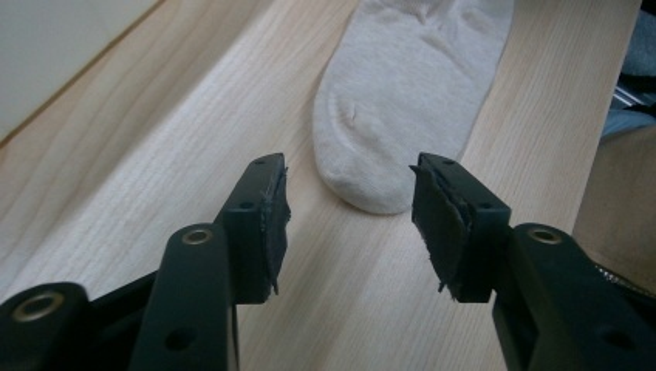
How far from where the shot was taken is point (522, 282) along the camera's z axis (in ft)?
0.217

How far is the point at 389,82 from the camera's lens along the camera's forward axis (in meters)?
0.180

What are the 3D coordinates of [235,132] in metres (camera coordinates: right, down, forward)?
(-0.043, -0.025, 0.158)

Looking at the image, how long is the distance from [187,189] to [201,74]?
0.058 meters

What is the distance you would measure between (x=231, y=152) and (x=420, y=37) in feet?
0.414

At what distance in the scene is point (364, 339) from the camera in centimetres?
14.0

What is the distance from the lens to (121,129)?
0.149 meters

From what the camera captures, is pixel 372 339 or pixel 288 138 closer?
pixel 372 339

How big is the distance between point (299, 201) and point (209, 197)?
0.129ft

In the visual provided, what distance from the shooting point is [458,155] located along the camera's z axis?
174 millimetres

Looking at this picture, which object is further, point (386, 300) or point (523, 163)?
point (523, 163)

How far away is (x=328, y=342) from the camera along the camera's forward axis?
0.137 metres

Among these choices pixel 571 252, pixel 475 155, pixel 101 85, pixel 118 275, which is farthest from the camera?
pixel 475 155

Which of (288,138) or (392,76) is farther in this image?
(392,76)

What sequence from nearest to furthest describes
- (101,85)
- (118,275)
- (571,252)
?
(571,252) → (118,275) → (101,85)

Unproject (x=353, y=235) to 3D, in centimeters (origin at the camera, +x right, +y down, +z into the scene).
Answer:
(1.1, 2.3, 15.2)

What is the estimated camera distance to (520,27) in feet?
0.688

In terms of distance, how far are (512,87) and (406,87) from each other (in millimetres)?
67

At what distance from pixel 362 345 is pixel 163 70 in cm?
15.5

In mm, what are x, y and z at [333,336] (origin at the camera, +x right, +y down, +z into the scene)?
(2, 62, 138)

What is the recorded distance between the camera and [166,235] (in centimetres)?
13.9

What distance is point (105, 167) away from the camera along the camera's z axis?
0.143 metres

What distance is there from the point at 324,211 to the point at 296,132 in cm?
4.1
